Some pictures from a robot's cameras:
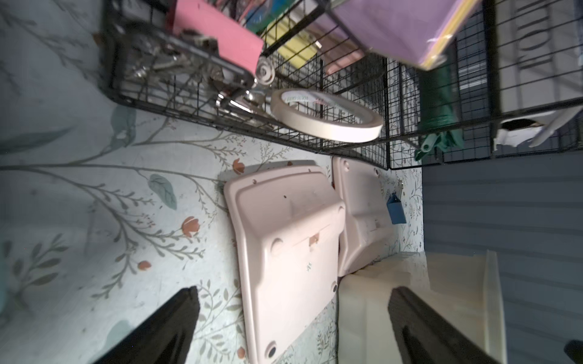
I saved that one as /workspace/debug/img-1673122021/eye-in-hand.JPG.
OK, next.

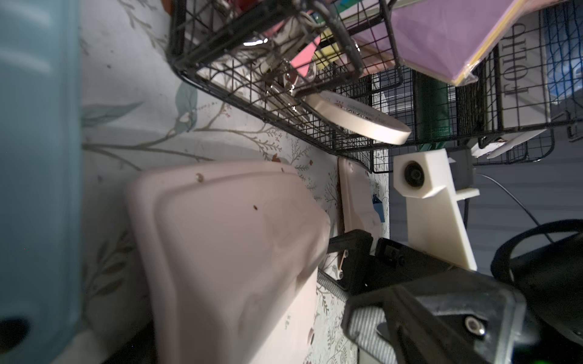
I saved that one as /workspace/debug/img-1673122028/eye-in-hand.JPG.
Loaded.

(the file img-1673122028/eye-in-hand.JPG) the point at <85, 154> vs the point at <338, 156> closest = point at <85, 154>
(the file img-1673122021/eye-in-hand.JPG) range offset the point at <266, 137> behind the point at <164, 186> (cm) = 5
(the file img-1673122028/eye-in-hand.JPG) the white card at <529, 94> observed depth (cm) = 18
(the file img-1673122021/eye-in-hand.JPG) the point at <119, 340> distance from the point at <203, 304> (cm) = 4
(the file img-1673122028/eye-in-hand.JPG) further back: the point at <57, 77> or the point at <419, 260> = point at <419, 260>
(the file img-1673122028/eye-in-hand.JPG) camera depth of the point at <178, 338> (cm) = 6
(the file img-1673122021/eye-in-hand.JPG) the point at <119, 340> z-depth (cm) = 11
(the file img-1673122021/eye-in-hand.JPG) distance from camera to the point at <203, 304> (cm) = 14
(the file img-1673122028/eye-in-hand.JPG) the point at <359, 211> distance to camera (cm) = 26
